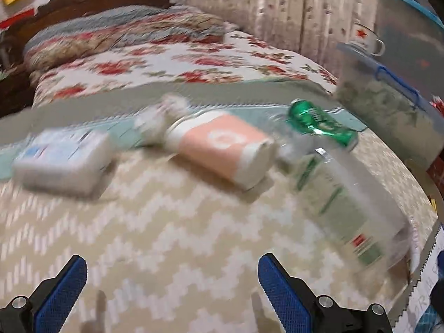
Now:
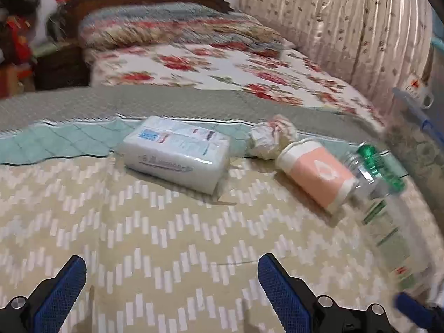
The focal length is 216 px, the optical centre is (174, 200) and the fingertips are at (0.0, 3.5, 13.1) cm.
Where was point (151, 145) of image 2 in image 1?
[31, 160]
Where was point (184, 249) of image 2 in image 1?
[60, 253]
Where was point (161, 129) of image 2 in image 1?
[43, 143]
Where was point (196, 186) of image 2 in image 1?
[75, 190]
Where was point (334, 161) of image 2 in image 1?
[245, 126]
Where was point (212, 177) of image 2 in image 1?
[82, 177]
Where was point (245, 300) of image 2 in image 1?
[119, 301]
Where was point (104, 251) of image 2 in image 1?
out of view
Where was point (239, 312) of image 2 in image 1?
[113, 314]
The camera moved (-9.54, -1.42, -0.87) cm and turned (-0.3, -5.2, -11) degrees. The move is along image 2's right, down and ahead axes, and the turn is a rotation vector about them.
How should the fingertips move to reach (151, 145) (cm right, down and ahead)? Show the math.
Same point in image 1: (31, 160)
Lens distortion: too large to triangulate
Depth by eye: about 20.2 cm
Right of the camera: about -2.2 cm
Down from the camera: about -5.3 cm
Offset = (right, down, depth) - fingertips = (-2.2, -5.3, 20.2) - (0.0, 3.5, 13.1) = (-2.2, -8.8, 7.1) cm
Is that point where the fingertips would close? no
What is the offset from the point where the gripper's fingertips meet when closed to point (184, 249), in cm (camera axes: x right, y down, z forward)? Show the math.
Same point in image 1: (60, 253)
Lens distortion: too large to triangulate
Depth by eye: about 17.3 cm
Right of the camera = (x - centre x) * depth / focal length = (184 - 174) * 17.3 / 216 = 0.8 cm
Down from the camera = (y - centre y) * depth / focal length = (249 - 200) * 17.3 / 216 = 3.9 cm
Offset = (right, down, depth) - fingertips = (0.8, 3.9, 17.3) - (0.0, 3.5, 13.1) = (0.8, 0.4, 4.2) cm
Is that point where the fingertips would close? no
